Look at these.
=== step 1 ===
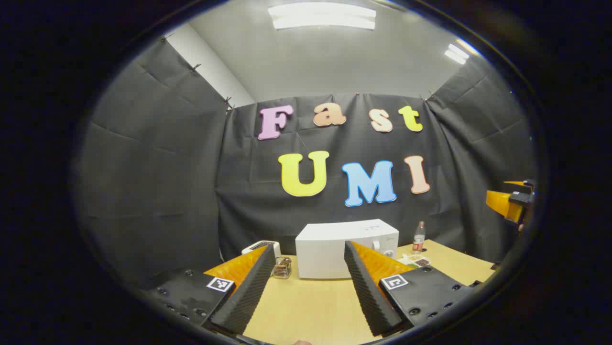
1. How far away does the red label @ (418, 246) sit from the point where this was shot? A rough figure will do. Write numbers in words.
Sixty centimetres.
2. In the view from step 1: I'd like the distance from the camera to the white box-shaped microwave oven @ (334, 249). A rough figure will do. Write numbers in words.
Fifty-six centimetres.
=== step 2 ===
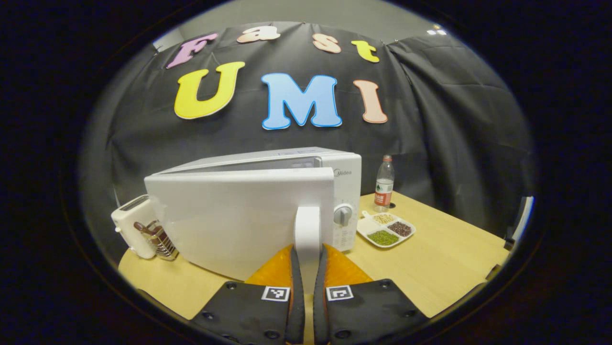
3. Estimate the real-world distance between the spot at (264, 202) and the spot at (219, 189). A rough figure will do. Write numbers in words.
Five centimetres.
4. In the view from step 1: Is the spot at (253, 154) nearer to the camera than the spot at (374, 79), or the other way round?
The spot at (253, 154).
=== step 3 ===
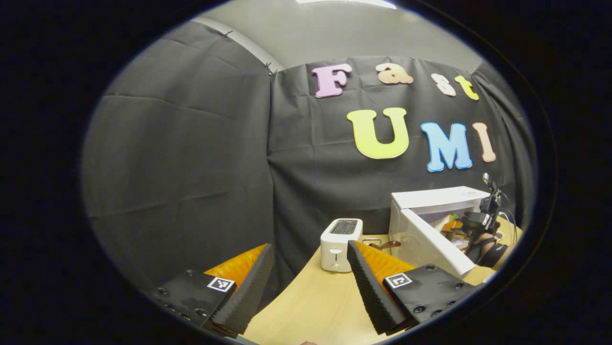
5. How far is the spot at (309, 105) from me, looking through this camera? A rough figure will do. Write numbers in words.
Ninety-one centimetres.
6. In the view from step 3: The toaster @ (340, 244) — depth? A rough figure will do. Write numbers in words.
Forty-four centimetres.
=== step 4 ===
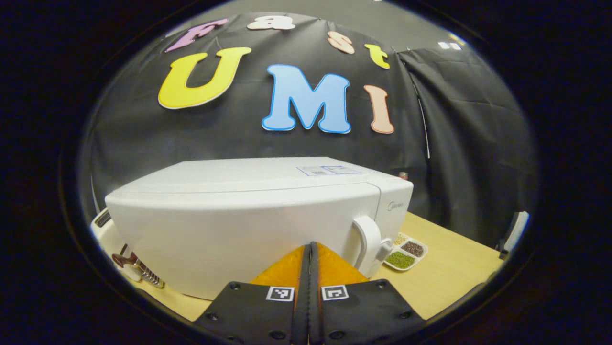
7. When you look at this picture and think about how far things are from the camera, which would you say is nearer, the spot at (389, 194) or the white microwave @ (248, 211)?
The white microwave @ (248, 211).
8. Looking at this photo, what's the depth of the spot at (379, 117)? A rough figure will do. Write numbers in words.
Sixty-eight centimetres.
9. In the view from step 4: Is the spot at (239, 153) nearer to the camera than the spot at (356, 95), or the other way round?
The spot at (239, 153).
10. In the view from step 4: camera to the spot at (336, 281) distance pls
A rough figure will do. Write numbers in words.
Eight centimetres.
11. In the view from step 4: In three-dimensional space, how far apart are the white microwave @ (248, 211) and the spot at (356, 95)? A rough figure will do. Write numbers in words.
Seventy-five centimetres.
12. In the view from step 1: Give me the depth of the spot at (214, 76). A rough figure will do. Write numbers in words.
One hundred fifty centimetres.
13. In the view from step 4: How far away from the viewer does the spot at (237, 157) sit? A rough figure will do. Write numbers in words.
Forty-seven centimetres.
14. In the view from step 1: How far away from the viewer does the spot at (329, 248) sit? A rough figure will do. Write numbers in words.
Fifty-six centimetres.
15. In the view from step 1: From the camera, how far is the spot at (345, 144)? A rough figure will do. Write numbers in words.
One hundred seven centimetres.
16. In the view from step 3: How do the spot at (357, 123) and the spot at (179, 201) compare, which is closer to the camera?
The spot at (179, 201).
